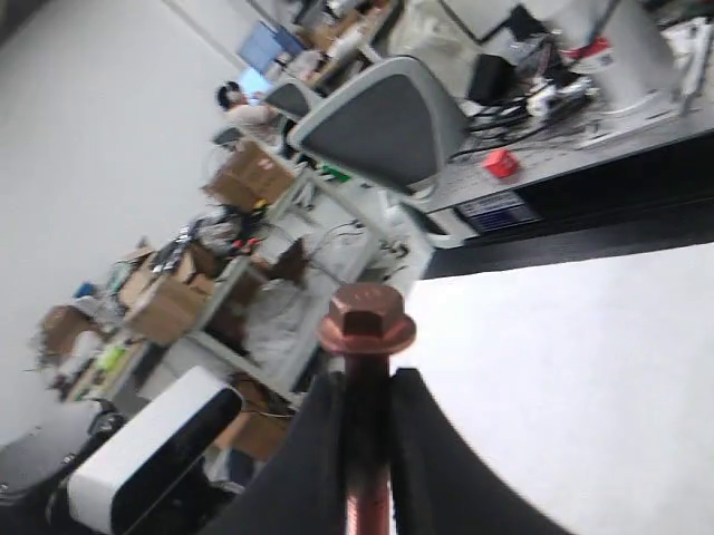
Query: If only the right half of the picture were kept, would the box near (167, 309) be cropped out?
1. no
2. yes
Result: 2
Query: Turning the camera which way, left or right, would succeed in moving the box near (167, 309) toward the centre of the frame?
1. left
2. right
Result: 1
